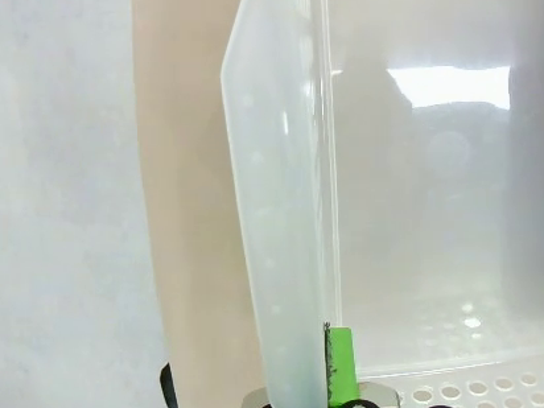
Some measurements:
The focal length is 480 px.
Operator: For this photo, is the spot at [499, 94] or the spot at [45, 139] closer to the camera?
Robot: the spot at [499, 94]
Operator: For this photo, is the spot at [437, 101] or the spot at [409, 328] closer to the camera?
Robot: the spot at [437, 101]
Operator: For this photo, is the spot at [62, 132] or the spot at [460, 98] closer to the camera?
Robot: the spot at [460, 98]
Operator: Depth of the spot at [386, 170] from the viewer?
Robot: ~19.0cm
